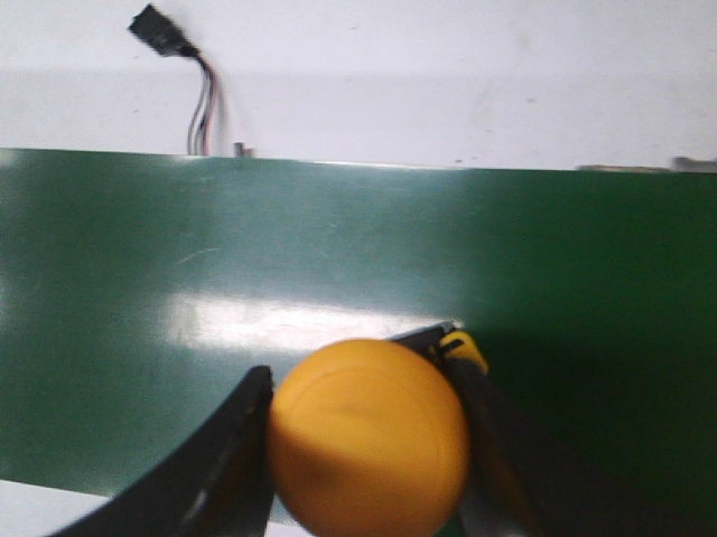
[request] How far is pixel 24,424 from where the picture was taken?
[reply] Roughly 242 millimeters
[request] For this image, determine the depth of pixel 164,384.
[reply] Roughly 234 millimeters
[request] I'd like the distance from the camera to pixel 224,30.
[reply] Roughly 336 millimeters
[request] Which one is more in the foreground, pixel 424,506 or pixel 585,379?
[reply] Pixel 424,506
